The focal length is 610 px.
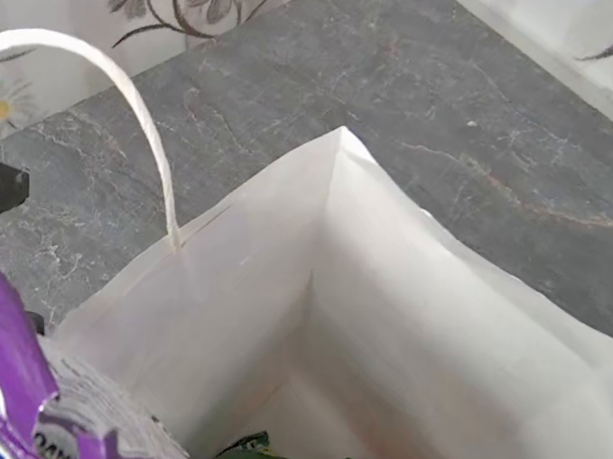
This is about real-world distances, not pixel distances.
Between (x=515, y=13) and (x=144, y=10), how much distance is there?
14.74 inches

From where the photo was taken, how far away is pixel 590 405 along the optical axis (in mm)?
235

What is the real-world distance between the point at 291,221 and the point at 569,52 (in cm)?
50.9

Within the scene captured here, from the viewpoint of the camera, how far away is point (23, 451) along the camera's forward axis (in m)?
0.09

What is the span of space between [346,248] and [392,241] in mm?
29

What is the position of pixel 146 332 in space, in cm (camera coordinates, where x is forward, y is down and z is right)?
(24.1, 3.9, -6.4)

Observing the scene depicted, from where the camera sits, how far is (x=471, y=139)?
61.8cm

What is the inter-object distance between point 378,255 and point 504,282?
1.98 inches

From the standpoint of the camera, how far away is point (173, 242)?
0.22 metres

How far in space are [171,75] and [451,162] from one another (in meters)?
0.28

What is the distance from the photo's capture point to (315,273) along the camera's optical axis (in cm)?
33.0

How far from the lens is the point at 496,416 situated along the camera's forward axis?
0.29m

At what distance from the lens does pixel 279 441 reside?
43.5 cm

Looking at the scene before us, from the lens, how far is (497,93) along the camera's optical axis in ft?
2.13

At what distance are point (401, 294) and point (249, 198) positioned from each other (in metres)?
0.09

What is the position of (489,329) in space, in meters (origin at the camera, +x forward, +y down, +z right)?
(0.264, 0.036, 0.063)

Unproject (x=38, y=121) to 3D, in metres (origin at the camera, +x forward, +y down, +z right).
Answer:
(0.637, -0.116, -0.296)

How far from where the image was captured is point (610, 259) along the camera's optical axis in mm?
564
